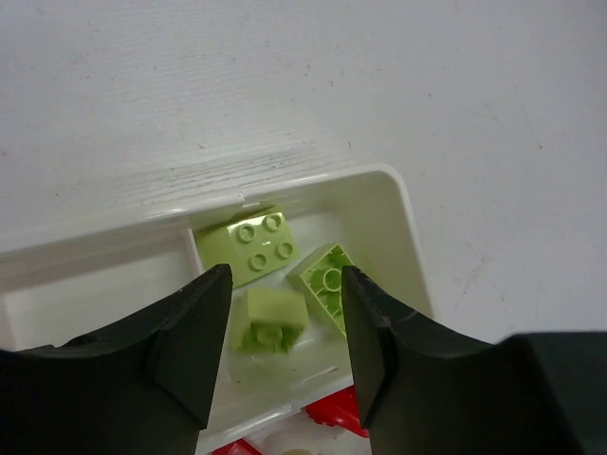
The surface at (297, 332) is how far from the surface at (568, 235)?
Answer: 0.280m.
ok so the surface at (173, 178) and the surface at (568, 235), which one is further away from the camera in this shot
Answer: The surface at (568, 235).
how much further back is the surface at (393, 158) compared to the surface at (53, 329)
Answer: 0.090m.
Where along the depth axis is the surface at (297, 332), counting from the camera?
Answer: 0.191m.
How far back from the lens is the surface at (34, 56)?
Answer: 0.191m.
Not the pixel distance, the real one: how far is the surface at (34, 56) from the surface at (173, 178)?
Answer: 0.092m.
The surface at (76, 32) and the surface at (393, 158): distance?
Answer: 0.207m.
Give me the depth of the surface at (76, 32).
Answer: 0.200m.
